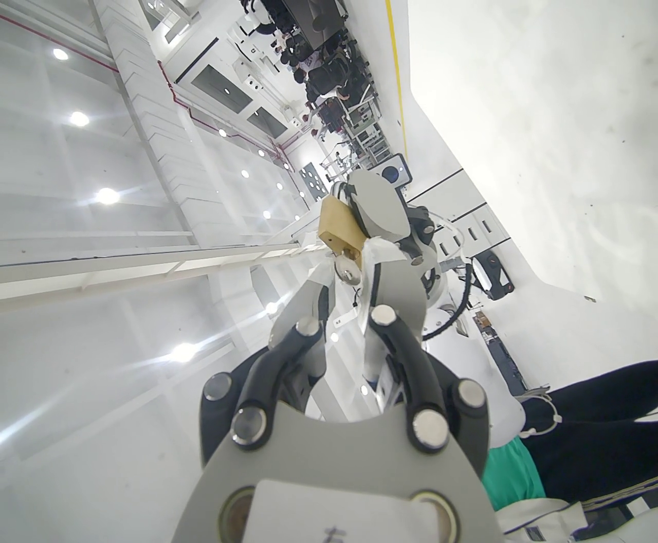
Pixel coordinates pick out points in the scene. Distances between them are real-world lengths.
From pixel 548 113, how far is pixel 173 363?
384.2 cm

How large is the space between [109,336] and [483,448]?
3.678 metres

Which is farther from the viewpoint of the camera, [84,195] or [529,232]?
[84,195]

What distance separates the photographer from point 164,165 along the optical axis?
3.884m

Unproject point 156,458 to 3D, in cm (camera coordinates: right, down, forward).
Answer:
(-189.2, 211.3, 240.5)

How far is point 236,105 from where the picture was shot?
588.0 cm

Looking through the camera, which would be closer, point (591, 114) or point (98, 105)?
point (591, 114)

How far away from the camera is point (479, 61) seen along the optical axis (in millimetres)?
328

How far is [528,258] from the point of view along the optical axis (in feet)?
1.856

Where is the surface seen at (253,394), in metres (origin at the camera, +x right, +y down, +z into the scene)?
(-0.022, 0.037, 0.067)

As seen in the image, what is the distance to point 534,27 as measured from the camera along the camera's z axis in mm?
214

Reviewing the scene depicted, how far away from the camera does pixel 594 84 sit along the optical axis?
0.633ft

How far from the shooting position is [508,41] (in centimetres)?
25.7

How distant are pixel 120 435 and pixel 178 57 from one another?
6.062 metres

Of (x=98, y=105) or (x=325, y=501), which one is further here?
(x=98, y=105)

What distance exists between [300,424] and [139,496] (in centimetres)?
363.2

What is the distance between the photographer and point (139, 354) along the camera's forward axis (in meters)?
2.742
